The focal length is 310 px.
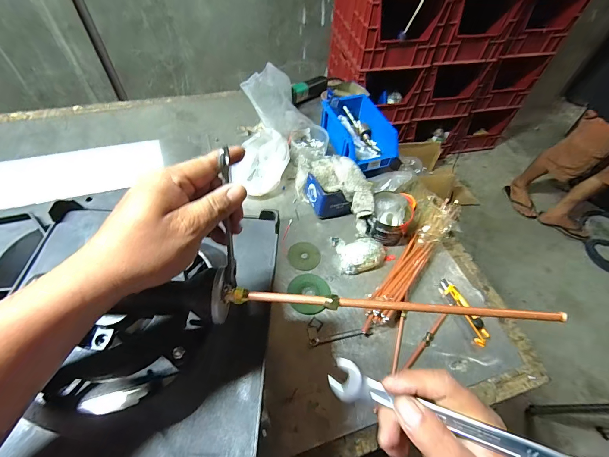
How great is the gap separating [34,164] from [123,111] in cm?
66.8

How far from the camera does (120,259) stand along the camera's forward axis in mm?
201

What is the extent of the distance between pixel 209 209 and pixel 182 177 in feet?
0.101

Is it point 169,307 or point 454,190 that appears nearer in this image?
point 169,307

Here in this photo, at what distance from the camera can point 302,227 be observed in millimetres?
848

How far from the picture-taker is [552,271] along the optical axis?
1.645 m

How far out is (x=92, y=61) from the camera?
1.600 metres

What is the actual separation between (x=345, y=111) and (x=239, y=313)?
814 mm

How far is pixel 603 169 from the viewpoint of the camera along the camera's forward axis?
60.15 inches

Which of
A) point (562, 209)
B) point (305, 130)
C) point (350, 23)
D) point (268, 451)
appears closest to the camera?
point (268, 451)

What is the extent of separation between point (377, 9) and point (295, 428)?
5.013 feet

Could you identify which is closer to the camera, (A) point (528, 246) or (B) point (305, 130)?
(B) point (305, 130)

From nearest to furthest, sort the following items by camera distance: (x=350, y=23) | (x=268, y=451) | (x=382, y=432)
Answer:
(x=382, y=432), (x=268, y=451), (x=350, y=23)

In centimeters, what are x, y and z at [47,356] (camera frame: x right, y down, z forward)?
(-17.4, 8.7, 20.7)

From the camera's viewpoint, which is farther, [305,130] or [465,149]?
[465,149]

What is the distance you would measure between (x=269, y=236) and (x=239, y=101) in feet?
3.033

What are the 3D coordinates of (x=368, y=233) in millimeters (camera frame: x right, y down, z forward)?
(162, 11, 773)

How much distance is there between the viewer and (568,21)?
61.60 inches

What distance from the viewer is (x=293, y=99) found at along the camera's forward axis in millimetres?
1096

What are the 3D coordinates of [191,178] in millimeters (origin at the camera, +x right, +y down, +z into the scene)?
(-87, -38, 236)

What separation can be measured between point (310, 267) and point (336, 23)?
1.570 m

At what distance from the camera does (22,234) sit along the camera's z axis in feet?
1.371

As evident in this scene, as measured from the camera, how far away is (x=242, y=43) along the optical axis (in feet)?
5.807
